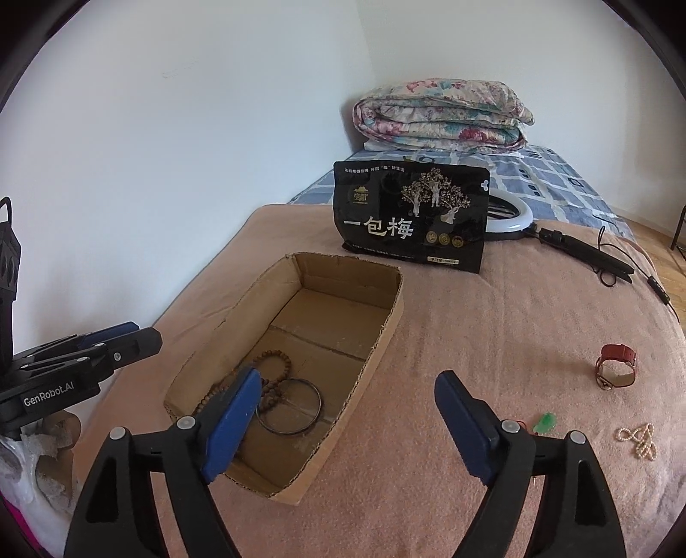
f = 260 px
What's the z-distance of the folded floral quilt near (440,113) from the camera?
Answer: In this image, the depth of the folded floral quilt near (440,113) is roughly 803 mm.
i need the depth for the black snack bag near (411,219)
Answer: Looking through the camera, the black snack bag near (411,219) is about 362 mm away.
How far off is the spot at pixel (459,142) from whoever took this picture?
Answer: The distance between the lens and the spot at pixel (459,142) is 858 mm.
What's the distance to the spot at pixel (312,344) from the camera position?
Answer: The distance from the camera to the spot at pixel (312,344) is 308 mm.
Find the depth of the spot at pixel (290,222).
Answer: The spot at pixel (290,222) lies at roughly 567 mm from the camera.
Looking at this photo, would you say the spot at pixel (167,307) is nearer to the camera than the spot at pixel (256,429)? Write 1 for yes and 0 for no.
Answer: 0
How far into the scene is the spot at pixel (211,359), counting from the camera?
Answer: Measured from the camera, the spot at pixel (211,359) is 270 mm away.
